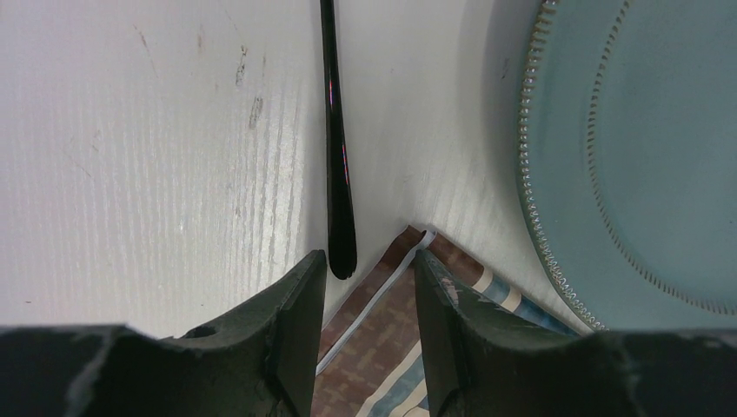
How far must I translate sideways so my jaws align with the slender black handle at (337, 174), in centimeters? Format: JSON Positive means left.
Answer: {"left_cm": 1.2}
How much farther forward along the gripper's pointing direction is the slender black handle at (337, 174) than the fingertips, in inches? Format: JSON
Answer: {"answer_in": 0.7}
